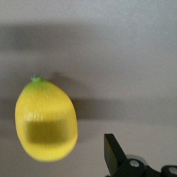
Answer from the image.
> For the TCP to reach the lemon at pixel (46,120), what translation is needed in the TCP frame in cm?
0.4 cm to the left, 1.5 cm up, 0.1 cm forward
